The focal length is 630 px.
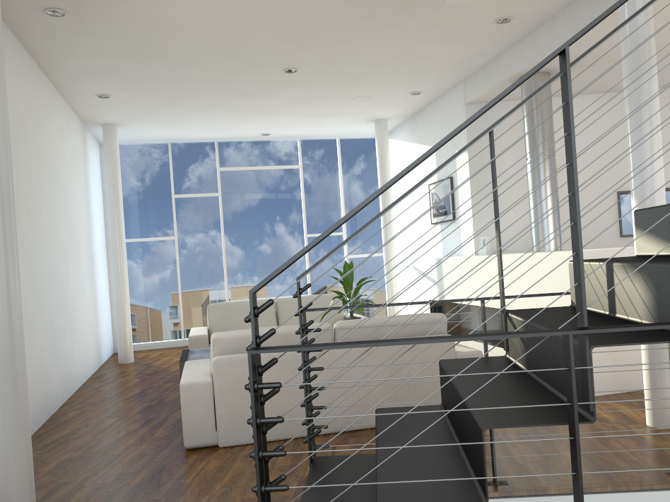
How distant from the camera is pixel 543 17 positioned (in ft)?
13.7

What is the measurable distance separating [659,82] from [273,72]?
3252mm

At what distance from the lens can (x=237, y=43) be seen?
428 cm

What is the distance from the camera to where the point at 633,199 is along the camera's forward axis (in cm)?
297

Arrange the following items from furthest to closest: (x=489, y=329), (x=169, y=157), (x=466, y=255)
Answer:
(x=169, y=157), (x=466, y=255), (x=489, y=329)

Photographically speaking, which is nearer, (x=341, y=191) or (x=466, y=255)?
(x=466, y=255)

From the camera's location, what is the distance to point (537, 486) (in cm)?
230

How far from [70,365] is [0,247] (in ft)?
9.07

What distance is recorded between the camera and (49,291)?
169 inches

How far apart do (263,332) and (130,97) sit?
3142 mm

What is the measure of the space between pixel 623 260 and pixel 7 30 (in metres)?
3.61

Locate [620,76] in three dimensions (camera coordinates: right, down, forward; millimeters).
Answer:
(2282, -1397, 5023)

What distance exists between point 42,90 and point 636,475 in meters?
4.40

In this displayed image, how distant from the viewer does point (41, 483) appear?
2.74 metres

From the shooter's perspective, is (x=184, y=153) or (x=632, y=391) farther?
(x=184, y=153)

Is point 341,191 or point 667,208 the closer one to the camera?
point 667,208

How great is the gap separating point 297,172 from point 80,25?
414 centimetres

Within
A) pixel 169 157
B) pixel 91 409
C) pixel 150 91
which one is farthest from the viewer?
pixel 169 157

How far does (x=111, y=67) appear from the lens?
15.1ft

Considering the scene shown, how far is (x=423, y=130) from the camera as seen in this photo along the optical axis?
6.61 meters

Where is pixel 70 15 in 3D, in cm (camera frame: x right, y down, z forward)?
(-152, -136, 364)

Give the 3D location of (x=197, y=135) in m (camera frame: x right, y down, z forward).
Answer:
(-1.55, -1.31, 7.10)

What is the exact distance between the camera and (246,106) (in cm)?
599
